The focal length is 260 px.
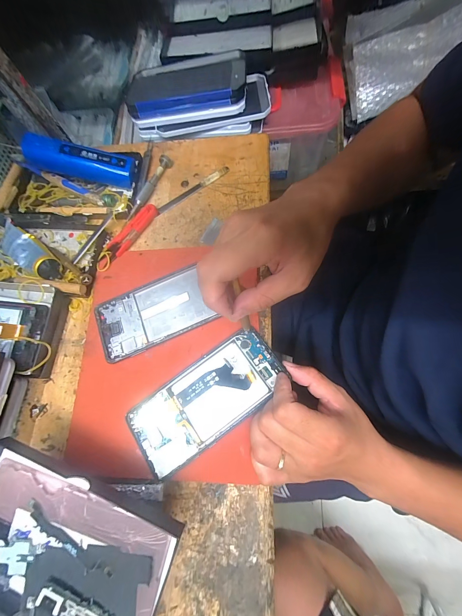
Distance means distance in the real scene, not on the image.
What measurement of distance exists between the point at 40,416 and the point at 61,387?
0.116ft

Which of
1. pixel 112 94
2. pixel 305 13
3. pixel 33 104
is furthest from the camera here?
pixel 112 94

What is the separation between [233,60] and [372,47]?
0.241m

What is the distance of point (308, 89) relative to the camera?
430mm

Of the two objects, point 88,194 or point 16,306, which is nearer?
point 16,306

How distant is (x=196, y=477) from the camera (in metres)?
0.248

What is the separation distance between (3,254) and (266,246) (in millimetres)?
368

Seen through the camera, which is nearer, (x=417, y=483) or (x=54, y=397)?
(x=417, y=483)

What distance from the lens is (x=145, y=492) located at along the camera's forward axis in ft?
0.758

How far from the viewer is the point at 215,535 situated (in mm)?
236

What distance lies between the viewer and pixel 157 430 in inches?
10.17

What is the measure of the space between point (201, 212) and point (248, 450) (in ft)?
0.938

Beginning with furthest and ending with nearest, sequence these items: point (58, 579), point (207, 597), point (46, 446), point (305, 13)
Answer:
1. point (305, 13)
2. point (46, 446)
3. point (207, 597)
4. point (58, 579)

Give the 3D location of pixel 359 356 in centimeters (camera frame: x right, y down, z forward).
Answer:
(18.1, 6.9, 36.7)

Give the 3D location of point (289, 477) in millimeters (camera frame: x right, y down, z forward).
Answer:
(52, 151, 231)

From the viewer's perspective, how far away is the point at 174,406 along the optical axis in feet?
0.862

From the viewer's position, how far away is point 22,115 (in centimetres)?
32.0

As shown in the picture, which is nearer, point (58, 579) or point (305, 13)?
point (58, 579)

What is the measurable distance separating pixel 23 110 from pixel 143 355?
33.4cm

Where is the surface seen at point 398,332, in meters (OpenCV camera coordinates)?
(0.187, 0.027, 0.289)

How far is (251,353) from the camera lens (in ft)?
0.893

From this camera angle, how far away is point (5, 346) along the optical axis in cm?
27.9

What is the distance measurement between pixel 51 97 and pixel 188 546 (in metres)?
0.798
